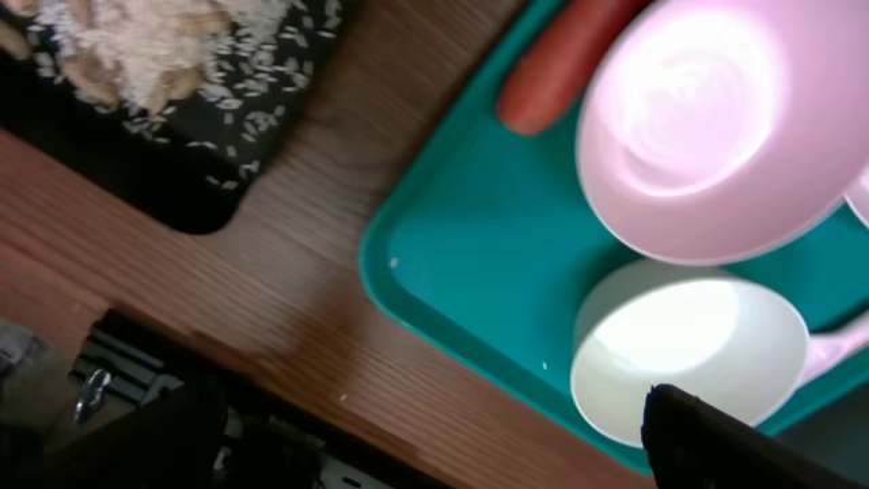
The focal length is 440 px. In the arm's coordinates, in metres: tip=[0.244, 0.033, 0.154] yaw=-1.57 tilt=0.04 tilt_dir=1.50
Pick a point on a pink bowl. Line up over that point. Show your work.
Pink bowl: at (723, 141)
Going straight down, the gripper lands at: (447, 178)
Error right in the picture ≈ 0.136 m
Error up in the picture ≈ 0.025 m
Picture right, in the arm's axes = (cos(yaw), sin(yaw)) = (cos(-1.57), sin(-1.57)) = (0.001, -1.000)
Picture up, in the arm's axes = (-sin(yaw), cos(yaw)) = (1.000, 0.001)
Move = error right * picture right + error up * picture up = 0.136 * (0.001, -1.000) + 0.025 * (1.000, 0.001) = (0.025, -0.136) m
Target = tip + move = (0.244, 0.033) + (0.025, -0.136) = (0.269, -0.103) m
Distance to move = sqrt(0.025^2 + (-0.136)^2) = 0.138 m
Lined up already (within 0.02 m)? 0.138 >= 0.02, so no
